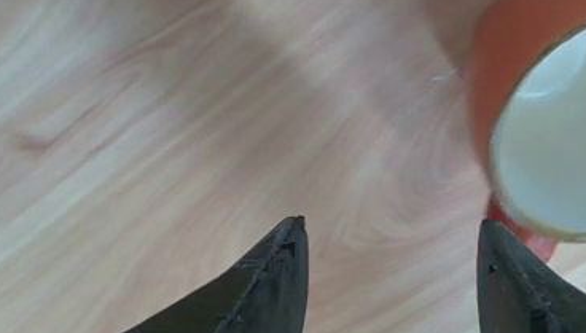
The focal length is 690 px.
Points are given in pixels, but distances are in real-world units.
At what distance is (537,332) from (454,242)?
157 mm

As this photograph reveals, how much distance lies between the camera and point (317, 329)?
255mm

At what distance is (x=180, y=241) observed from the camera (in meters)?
0.23

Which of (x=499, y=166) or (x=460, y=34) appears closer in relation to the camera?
(x=499, y=166)

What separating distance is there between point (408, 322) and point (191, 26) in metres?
0.14

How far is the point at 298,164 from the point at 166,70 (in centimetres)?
4.9

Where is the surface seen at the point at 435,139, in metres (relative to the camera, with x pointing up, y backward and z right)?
(0.009, -0.214, 0.045)

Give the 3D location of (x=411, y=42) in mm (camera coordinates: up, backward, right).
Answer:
(36, -195, 34)

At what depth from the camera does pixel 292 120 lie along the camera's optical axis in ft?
0.68

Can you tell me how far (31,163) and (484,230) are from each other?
0.13 m

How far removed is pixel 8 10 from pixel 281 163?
0.08 m

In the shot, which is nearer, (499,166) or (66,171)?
(499,166)

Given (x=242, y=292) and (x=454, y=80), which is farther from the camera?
(x=454, y=80)

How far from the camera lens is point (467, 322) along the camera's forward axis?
10.35 inches

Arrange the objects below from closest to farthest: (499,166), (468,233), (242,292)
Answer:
(242,292) → (499,166) → (468,233)

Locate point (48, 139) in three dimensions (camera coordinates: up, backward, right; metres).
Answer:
(0.008, -0.202, -0.066)

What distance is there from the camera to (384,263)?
241 millimetres

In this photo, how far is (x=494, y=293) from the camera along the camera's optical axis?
0.12 m

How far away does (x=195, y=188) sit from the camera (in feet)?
0.71

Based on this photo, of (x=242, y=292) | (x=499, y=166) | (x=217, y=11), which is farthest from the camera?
(x=217, y=11)

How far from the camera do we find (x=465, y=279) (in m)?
0.25

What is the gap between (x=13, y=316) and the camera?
237 millimetres

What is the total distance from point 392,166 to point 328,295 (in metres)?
0.06
